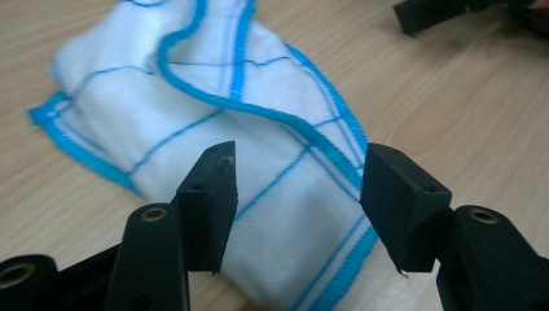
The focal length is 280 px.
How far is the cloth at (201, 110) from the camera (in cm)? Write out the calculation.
Actual size ≈ 17.4 cm
Opposite edges: (95, 26), (372, 245)
Size in pixels = √((372 - 95)² + (245 - 26)²) = 353 px
Depth = focal length · actual size / size in pixels = 280 · 17.4 / 353 = 13.8 cm
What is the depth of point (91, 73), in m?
0.128
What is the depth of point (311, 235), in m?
0.126
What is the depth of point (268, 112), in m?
0.135
